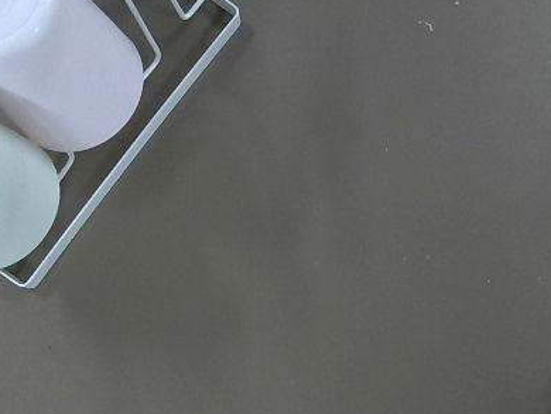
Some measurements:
How far does the camera sit from pixel (123,130)?
44.3cm
Estimate how far from the lens pixel (435,31) is.
45.2cm
How far back from the lens is pixel (499,117)?
43.8cm
